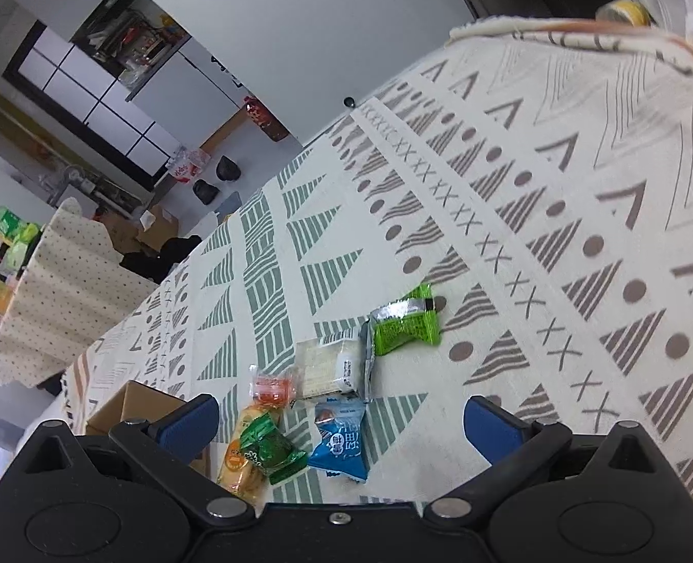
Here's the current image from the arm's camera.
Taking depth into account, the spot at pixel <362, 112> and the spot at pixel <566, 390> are 0.454 metres apart.
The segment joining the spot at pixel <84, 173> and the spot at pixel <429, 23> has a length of 2.881 metres.
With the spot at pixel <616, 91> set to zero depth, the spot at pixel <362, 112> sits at 0.276 metres.
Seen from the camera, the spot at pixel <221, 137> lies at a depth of 2.496 metres.
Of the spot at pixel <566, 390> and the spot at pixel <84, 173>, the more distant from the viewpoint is the spot at pixel <84, 173>.
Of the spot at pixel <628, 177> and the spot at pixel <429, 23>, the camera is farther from the spot at pixel <429, 23>.
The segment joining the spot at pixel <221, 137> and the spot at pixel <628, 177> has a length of 2.701 metres.
